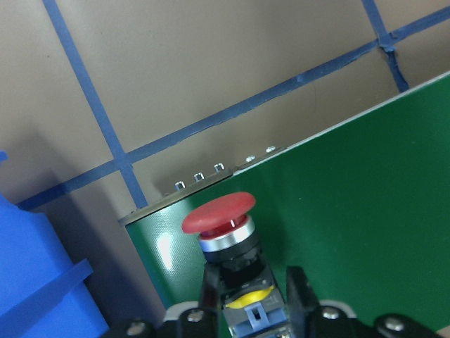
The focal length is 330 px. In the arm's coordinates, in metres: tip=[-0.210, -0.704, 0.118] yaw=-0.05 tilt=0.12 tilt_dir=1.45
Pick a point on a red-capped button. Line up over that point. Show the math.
Red-capped button: at (218, 217)
Spot straight below the gripper: (252, 287)
Gap right in the image ≈ -0.016 m
Gap up in the image ≈ 0.035 m
Image right, in the arm's axes = (cos(yaw), sin(yaw)) = (cos(-0.05), sin(-0.05)) = (0.999, -0.050)
Image up, in the arm's axes = (-sin(yaw), cos(yaw)) = (0.050, 0.999)
Move = gap right × image right + gap up × image up = -0.016 × (0.999, -0.050) + 0.035 × (0.050, 0.999) = (-0.014, 0.036) m
Goal = tip + move = (-0.210, -0.704) + (-0.014, 0.036) = (-0.224, -0.668) m
Length of the move = √((-0.014)² + 0.036²) = 0.039 m
Lined up before the move (within 0.02 m)? 0.039 ≥ 0.02, so no
